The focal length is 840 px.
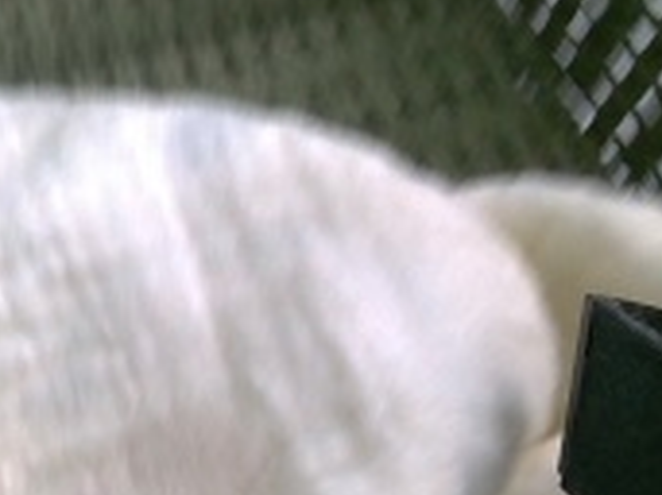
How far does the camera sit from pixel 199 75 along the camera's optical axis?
0.670ft

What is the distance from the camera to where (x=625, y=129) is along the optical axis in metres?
0.208

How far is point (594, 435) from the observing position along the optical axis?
0.102 m

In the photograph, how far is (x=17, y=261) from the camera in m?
0.168

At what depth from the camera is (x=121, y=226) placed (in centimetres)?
17.4

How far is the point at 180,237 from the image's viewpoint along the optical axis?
0.175 m

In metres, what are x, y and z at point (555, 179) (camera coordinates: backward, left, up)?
(-0.204, -0.050, 0.015)

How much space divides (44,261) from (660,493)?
4.86 inches

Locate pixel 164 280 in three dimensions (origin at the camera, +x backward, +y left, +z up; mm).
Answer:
(-171, 35, -7)

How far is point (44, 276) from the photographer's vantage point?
0.167 m

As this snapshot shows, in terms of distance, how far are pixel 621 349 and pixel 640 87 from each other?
119 mm

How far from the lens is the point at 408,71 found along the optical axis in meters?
0.214

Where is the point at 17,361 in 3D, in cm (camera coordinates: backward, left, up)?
(-15.9, 6.2, -2.3)

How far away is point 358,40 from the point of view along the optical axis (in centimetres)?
21.7

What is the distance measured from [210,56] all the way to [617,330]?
0.448 ft
